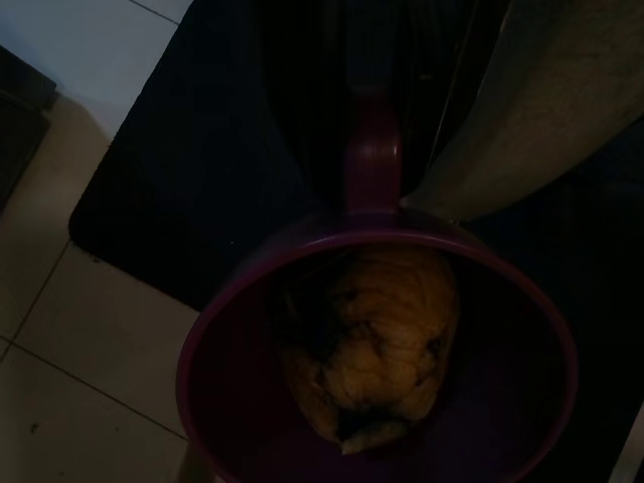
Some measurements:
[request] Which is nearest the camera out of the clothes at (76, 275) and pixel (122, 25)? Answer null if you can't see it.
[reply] null
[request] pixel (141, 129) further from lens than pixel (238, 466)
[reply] yes
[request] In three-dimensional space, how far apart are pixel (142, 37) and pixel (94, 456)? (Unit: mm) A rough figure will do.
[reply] Roughly 593 mm.
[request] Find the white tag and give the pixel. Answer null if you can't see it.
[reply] null
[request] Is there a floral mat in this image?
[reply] no
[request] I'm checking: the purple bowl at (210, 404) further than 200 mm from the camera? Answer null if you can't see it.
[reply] no
